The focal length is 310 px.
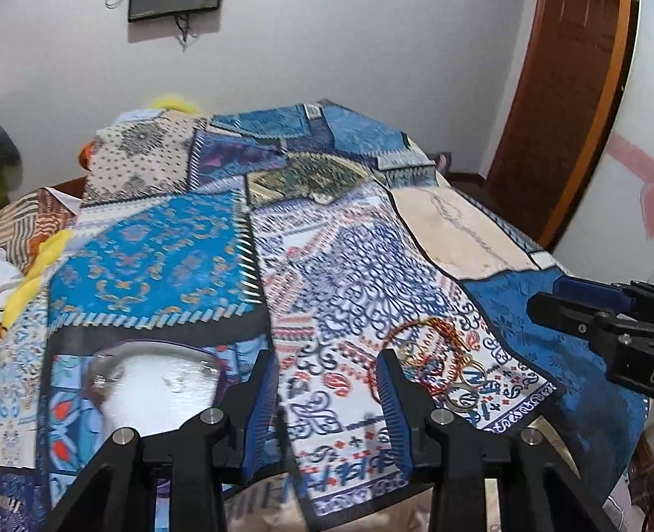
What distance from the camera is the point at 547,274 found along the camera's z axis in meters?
0.310

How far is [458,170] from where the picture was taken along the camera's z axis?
2.069 m

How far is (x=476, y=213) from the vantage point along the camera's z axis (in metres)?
0.405

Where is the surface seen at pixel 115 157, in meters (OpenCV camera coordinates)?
(-0.412, -0.218, 0.470)

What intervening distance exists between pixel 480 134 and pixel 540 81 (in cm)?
64.6

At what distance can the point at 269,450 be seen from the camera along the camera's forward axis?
5.38 inches

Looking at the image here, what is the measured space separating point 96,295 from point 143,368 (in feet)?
0.353

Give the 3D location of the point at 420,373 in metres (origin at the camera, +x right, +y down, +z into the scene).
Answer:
(0.060, 0.068, 0.182)

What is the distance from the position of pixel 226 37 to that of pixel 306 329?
1.417 metres

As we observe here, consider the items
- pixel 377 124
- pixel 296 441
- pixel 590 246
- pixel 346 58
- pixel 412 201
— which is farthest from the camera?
pixel 346 58

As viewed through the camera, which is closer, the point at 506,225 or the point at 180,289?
the point at 180,289

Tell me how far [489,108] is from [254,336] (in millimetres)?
2253

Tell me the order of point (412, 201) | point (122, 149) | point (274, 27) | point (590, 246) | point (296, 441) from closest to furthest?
1. point (296, 441)
2. point (412, 201)
3. point (122, 149)
4. point (590, 246)
5. point (274, 27)

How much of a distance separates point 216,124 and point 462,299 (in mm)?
660

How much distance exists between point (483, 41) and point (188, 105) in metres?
1.769

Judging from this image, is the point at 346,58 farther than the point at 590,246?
Yes

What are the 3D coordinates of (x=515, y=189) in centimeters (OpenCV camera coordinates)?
(128.0, -54.0, 176.5)

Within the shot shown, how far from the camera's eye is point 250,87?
1.242 meters

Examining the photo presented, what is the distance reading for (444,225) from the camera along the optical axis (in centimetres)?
36.7

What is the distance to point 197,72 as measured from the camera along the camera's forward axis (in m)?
1.096

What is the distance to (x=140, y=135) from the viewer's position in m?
0.494

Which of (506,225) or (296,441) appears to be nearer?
(296,441)

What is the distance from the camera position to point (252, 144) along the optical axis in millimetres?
636
